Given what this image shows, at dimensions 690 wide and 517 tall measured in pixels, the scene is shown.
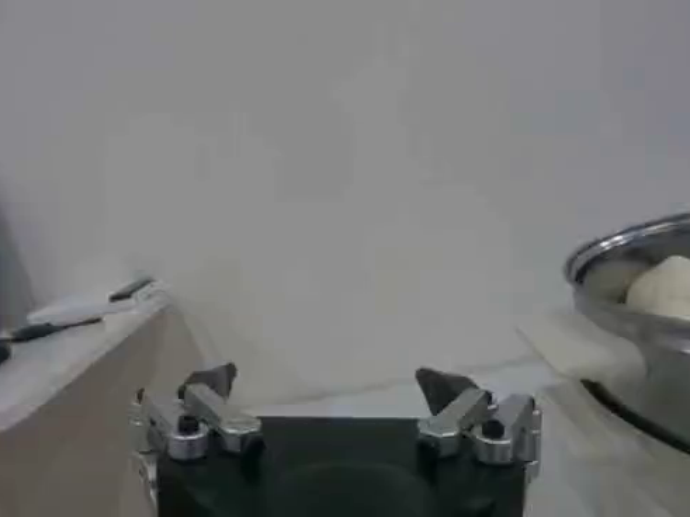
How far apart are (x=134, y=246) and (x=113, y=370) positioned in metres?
0.204

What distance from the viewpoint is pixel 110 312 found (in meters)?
0.592

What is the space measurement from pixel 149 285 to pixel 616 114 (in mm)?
681

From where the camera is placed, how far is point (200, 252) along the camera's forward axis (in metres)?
0.679

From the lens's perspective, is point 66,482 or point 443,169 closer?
point 443,169

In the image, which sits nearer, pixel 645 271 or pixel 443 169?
pixel 645 271

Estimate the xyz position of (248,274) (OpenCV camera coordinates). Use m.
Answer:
(-0.145, 0.024, 0.681)

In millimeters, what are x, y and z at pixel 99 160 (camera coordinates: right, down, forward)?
(-367, -146, 664)

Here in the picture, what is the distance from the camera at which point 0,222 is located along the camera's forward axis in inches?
26.85

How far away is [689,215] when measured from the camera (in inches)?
16.62

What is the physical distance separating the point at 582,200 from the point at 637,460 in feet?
1.428

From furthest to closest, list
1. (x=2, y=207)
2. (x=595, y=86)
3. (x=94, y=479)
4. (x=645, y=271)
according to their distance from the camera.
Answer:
(x=94, y=479), (x=2, y=207), (x=595, y=86), (x=645, y=271)

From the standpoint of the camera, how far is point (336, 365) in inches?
27.36

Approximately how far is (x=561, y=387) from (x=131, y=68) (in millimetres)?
662

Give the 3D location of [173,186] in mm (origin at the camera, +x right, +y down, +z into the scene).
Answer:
(-253, -107, 666)

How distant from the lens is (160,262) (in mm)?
683

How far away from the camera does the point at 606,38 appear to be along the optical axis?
2.020ft

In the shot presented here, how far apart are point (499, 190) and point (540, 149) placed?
73 millimetres

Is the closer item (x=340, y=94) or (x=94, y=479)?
(x=340, y=94)

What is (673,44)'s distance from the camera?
0.610m

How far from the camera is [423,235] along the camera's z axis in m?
0.664

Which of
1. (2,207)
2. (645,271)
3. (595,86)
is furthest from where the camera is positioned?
(2,207)

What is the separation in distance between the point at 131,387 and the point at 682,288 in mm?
713
